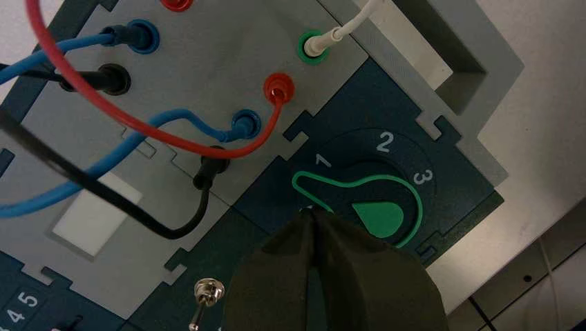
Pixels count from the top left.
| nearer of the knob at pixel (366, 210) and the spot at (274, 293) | the spot at (274, 293) |
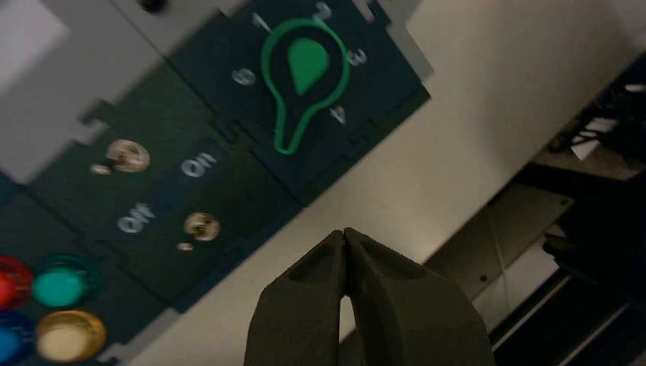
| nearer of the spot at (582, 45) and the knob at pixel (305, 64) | the knob at pixel (305, 64) |
